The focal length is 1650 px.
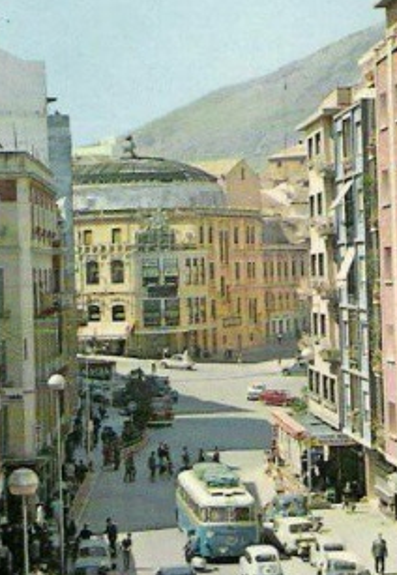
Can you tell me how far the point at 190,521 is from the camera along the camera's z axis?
64.3 m

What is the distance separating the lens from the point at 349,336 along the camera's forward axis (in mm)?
74194

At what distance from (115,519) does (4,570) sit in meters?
22.7

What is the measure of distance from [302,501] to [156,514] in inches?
306

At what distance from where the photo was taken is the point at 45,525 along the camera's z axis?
2488 inches

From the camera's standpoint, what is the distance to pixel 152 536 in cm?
6799

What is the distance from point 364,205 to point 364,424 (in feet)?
31.1

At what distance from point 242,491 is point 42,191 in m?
20.5

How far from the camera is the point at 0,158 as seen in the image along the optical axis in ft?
224

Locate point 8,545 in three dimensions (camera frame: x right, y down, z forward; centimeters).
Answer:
(-646, 878, 5588)

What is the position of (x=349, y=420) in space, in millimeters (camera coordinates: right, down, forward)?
(6859, 6049, 74515)

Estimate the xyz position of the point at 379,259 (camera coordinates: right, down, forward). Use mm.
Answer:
(7283, -1133, 66187)

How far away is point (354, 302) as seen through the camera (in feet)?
238

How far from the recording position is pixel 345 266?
7385 centimetres

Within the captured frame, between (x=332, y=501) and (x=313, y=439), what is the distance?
3.03 metres

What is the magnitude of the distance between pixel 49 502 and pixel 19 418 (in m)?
3.66

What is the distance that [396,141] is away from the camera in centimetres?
6072

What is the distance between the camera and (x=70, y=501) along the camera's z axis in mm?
73570
